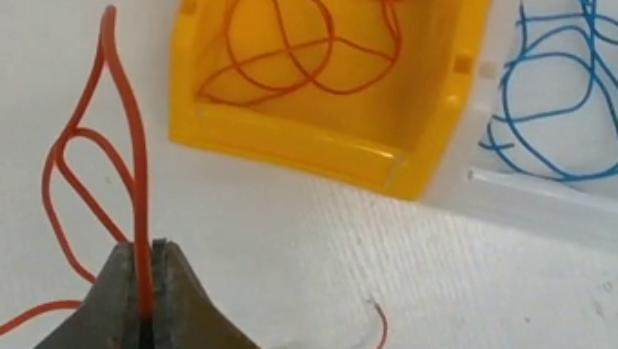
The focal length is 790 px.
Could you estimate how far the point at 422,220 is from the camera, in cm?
About 40.5cm.
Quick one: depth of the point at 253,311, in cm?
About 40.0cm.
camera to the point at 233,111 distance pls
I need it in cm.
About 35.9cm.
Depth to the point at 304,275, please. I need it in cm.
About 40.2cm.
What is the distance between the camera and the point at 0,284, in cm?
About 39.5cm.
